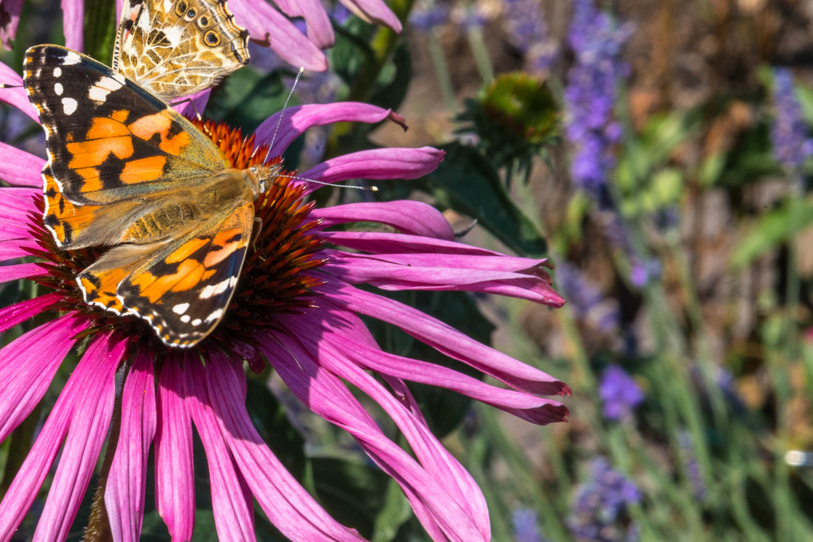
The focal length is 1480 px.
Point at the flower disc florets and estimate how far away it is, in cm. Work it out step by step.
Pixel: (261, 263)
Endpoints: (38, 282), (317, 234)
Size in the image = sqrt((317 - 38)**2 + (282 - 234)**2) = 283 px
Real size ~ 3.7 cm
Distance from the camera = focal length * real size / size in the image = 1480 * 3.7 / 283 = 19.3 cm
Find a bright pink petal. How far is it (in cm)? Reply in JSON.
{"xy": [128, 492], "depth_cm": 17.2}
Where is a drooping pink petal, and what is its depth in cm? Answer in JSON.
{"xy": [17, 498], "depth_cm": 17.0}
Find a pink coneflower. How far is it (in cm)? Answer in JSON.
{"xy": [157, 379], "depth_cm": 18.7}
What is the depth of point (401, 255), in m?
0.200
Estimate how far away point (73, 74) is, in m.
0.188
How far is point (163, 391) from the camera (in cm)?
18.6
